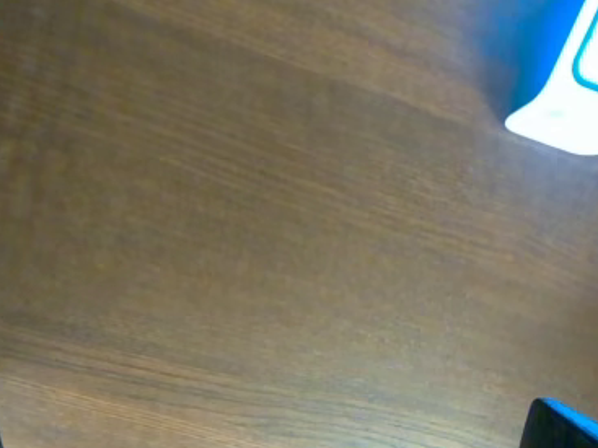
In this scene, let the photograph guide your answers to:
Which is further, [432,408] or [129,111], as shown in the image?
[432,408]

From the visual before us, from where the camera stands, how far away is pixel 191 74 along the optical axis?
0.395 metres

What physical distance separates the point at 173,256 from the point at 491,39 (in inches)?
12.26

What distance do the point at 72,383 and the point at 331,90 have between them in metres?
0.293

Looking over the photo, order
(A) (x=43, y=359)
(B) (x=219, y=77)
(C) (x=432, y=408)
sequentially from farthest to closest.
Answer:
(C) (x=432, y=408) > (B) (x=219, y=77) > (A) (x=43, y=359)

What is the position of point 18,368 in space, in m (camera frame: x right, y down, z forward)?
(-0.200, 0.103, 0.360)

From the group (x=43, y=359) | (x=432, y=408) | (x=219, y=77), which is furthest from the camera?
(x=432, y=408)

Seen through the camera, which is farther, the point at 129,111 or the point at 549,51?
the point at 549,51

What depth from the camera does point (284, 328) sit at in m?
0.402

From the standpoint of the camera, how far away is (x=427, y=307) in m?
0.428

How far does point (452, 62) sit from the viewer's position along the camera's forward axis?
441 millimetres

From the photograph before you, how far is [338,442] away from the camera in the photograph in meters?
0.408

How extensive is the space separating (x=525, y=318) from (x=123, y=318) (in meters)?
0.324

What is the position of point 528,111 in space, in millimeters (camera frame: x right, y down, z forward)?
(174, -85, 416)

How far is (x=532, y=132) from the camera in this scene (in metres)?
0.444

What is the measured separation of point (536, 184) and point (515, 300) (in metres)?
0.098

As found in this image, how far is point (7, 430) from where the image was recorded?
0.356 m

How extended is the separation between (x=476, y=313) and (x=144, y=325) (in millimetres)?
264

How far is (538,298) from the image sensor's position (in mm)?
450

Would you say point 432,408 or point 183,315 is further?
point 432,408

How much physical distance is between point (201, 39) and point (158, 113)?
64 millimetres

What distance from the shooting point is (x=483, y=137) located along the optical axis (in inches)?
17.50

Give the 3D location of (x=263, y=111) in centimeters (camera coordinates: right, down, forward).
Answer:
(-2.8, -8.5, 40.6)
